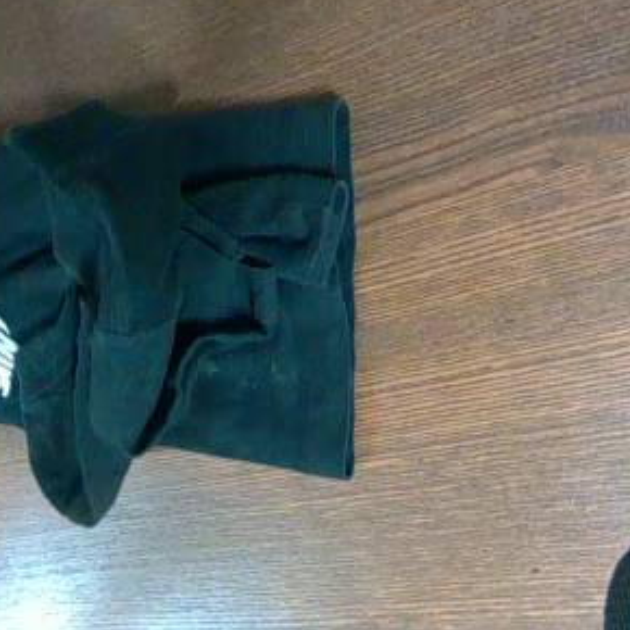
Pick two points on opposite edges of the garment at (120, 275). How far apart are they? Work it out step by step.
True size ≈ 15.4 cm
Opposite edges: (98, 105), (143, 450)
Apparent size = √((143 - 98)² + (450 - 105)²) = 348 px
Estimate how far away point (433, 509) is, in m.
0.310
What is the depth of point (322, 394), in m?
0.316
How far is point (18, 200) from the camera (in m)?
0.347
